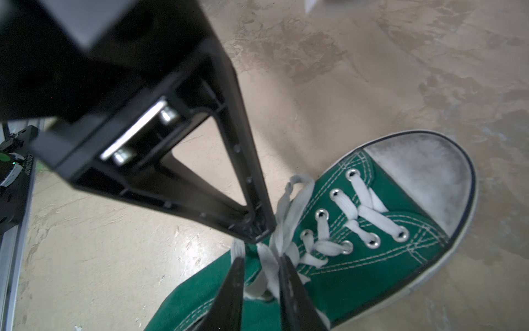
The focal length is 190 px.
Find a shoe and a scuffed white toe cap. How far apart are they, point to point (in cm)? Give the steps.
Shoe: pixel (373, 225), depth ≈ 12.0 cm
Scuffed white toe cap: pixel (427, 163), depth ≈ 12.4 cm
Gap in the image plane ≈ 5.3 cm
Depth gap = 12.4 - 12.0 = 0.4 cm
Distance = √(gap in the image plane² + depth gap²) = √(5.3² + 0.4²) = 5.3 cm
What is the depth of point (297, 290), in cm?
7.1
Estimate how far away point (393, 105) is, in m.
0.193
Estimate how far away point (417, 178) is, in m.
0.122
